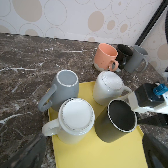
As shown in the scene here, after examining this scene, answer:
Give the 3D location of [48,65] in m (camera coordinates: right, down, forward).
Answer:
(-0.135, -0.067, 0.401)

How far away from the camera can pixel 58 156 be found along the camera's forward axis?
0.23m

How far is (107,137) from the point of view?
0.827ft

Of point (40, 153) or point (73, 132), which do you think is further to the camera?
point (73, 132)

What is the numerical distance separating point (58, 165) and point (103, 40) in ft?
2.21

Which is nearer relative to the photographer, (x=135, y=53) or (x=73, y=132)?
(x=73, y=132)

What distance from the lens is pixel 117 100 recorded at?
9.87 inches

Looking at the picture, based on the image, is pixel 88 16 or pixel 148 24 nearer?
pixel 88 16

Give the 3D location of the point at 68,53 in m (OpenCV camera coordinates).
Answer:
(-0.071, -0.137, 0.480)

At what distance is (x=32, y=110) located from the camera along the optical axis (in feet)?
0.94

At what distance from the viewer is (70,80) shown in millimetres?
243

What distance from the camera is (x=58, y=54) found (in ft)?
1.50

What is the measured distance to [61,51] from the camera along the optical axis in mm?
472

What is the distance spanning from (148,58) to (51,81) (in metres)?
0.75

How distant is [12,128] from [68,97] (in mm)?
146

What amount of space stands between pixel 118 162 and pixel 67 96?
214 millimetres

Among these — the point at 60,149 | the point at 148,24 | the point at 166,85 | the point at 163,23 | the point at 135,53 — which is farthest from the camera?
the point at 148,24

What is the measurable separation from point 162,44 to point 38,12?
30.33 inches

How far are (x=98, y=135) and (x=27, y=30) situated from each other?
0.54 metres

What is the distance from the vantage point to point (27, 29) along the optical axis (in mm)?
499

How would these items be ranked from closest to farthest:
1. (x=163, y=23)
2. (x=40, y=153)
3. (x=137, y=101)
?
(x=40, y=153) → (x=137, y=101) → (x=163, y=23)

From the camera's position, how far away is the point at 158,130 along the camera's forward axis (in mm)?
340

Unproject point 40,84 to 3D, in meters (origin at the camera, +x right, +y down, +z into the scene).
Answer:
(-0.141, 0.001, 0.342)
